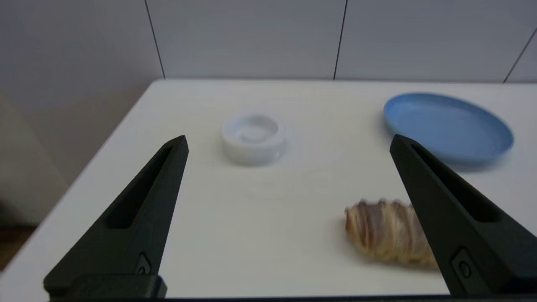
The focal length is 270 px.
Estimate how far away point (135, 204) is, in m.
0.084
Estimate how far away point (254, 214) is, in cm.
34.0
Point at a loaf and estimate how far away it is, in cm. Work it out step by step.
Location: (384, 231)
Endpoints: (388, 262), (397, 199)
Apparent span = sqrt((397 - 388)**2 + (262 - 199)**2) = 64 px
Actual span ~ 6.9 cm
Depth = focal length * actual span / apparent span = 270 * 6.9 / 64 = 29.1 cm
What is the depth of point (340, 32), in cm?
56.5
